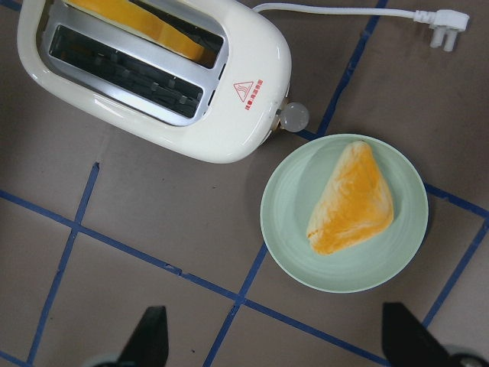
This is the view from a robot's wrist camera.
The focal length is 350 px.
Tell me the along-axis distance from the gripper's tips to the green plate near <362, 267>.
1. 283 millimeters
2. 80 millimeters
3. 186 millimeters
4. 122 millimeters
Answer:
1
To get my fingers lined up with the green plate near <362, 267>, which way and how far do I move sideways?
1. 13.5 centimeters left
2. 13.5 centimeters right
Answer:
2
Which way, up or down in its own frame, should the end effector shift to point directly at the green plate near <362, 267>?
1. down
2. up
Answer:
1
